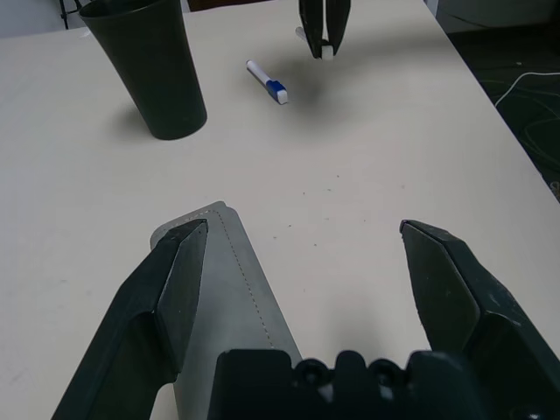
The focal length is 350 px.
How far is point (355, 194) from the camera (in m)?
0.25
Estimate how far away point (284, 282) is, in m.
0.21
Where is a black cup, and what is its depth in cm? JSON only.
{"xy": [150, 71], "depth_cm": 28.3}
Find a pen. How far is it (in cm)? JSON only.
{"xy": [264, 80], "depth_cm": 38.7}
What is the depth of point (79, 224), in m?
0.27
